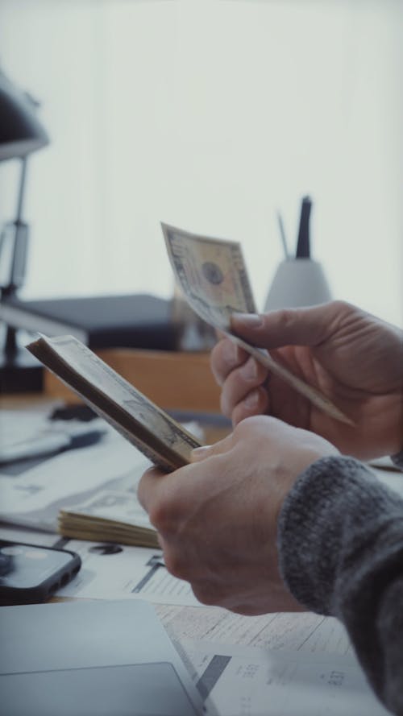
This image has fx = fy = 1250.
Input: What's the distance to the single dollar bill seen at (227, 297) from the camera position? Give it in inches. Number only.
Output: 26.6
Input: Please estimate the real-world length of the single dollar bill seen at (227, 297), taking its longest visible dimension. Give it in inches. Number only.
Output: 5.7
